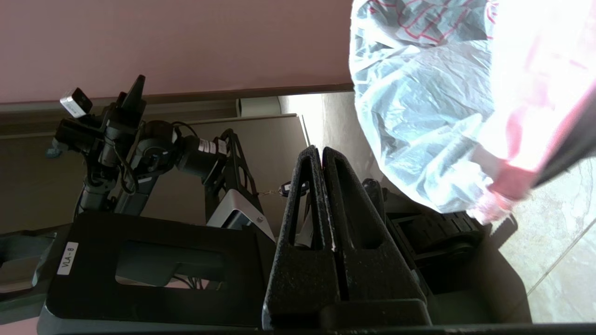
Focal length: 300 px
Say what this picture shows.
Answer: It shows a close view past black gripper fingers of a crumpled plastic bag on a light surface, with a dark robotic arm off to the left.
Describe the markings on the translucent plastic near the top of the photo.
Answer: Red or pink printed lines
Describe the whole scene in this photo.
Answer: A thin, crinkled plastic bag, whitish with pink and red areas, lies at the upper right over a pale tiled surface. Black gripper fingers reach in from the bottom, and a dark robotic arm with cables and brackets stands at the left. Behind them are a pinkish surface and brownish-grey panels.
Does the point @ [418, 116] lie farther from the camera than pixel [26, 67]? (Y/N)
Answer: N
